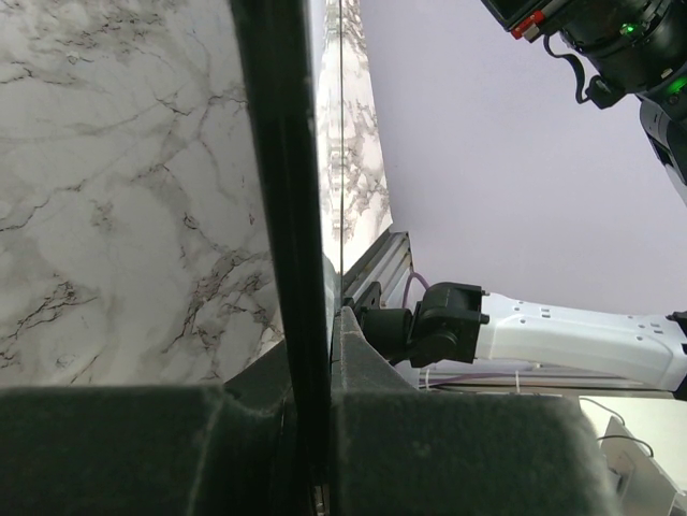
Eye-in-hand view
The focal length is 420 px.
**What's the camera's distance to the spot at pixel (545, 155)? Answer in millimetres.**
658 mm

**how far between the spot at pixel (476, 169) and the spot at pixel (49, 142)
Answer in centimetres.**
62.7 cm

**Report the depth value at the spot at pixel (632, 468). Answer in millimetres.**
685 mm

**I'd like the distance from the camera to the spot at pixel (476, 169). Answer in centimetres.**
69.6 cm

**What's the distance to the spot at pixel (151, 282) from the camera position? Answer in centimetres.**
23.2 cm

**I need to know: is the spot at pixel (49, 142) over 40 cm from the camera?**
nope

